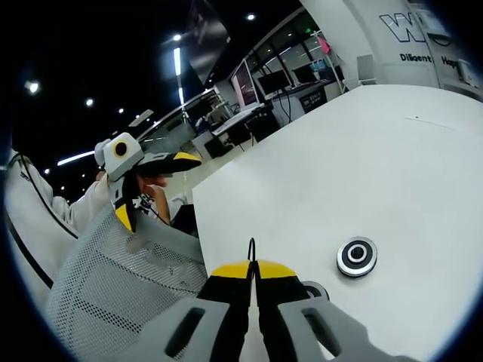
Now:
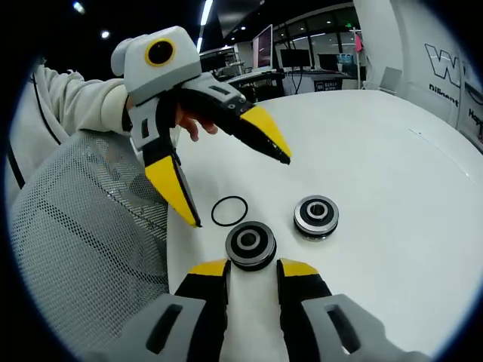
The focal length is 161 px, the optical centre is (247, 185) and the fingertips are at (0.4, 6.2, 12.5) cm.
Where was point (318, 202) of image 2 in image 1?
[356, 245]
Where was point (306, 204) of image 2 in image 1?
[346, 250]
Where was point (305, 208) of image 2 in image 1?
[346, 254]
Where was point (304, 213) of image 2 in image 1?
[346, 258]
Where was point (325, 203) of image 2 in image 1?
[363, 243]
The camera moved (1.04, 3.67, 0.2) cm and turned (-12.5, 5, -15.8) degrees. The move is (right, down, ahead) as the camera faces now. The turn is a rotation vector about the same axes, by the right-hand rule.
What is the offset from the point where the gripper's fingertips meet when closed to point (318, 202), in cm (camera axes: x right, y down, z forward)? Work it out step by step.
Match in image 1: (356, 245)
Lens distortion: too large to triangulate
Depth ≈ 13.5 cm
Right of the camera ≈ 6.3 cm
Down from the camera ≈ 1.5 cm
From the fingertips = (right, down, depth) − fingertips = (6.3, 1.5, 13.5) − (0.4, 6.2, 12.5) = (5.9, -4.7, 1.0) cm
Between the fingers? no
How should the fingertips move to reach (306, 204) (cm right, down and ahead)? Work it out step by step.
Match in image 1: (346, 250)
Lens distortion: too large to triangulate
Depth ≈ 14.0 cm
Right of the camera ≈ 5.3 cm
Down from the camera ≈ 1.7 cm
From the fingertips = (right, down, depth) − fingertips = (5.3, 1.7, 14.0) − (0.4, 6.2, 12.5) = (4.9, -4.5, 1.5) cm
Between the fingers? no
